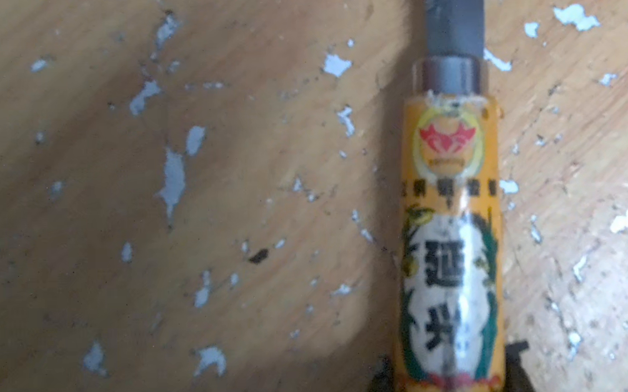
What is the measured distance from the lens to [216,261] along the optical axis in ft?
0.363

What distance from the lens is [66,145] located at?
0.390 feet

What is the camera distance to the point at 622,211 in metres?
0.086

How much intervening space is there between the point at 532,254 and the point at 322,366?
0.055 m

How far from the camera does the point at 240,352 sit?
0.110m

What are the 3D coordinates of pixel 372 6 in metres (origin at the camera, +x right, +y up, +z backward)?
(0.014, 0.043, -0.099)

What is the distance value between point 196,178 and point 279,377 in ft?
0.156

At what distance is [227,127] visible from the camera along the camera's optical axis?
0.109m

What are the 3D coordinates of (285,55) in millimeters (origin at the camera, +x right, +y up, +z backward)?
(-6, 32, -105)

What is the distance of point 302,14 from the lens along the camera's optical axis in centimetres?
10.4

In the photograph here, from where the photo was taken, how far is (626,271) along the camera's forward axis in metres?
0.086

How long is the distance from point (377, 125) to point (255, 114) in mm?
29

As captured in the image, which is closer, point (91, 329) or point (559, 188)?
point (559, 188)

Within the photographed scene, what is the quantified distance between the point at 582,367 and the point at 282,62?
0.099 metres

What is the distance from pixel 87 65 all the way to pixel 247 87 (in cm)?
3.8

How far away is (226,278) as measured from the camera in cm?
11.0

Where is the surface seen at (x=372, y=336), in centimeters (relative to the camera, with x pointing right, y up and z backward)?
(1.4, -3.1, -10.2)

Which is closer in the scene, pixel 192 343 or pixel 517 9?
pixel 517 9

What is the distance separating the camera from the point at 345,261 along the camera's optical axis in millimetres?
103

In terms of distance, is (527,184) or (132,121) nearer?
(527,184)

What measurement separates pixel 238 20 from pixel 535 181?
0.081m
